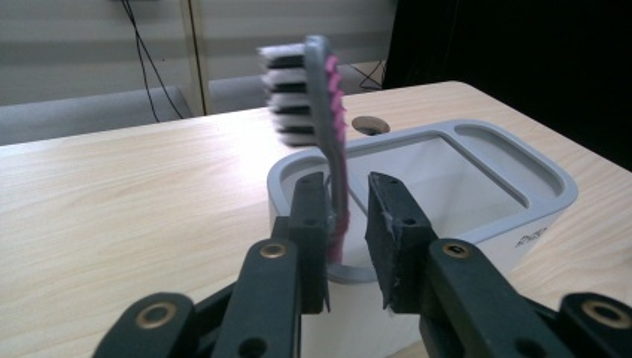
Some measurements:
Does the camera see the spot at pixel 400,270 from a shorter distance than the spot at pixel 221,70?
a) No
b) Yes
b
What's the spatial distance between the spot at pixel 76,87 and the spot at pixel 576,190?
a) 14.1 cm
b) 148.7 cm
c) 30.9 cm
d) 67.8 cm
b
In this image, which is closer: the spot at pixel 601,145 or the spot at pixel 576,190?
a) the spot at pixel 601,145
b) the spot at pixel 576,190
b
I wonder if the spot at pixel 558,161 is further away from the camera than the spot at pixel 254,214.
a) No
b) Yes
b
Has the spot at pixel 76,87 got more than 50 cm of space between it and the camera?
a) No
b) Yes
b
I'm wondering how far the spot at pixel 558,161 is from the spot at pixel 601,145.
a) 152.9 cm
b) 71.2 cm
b
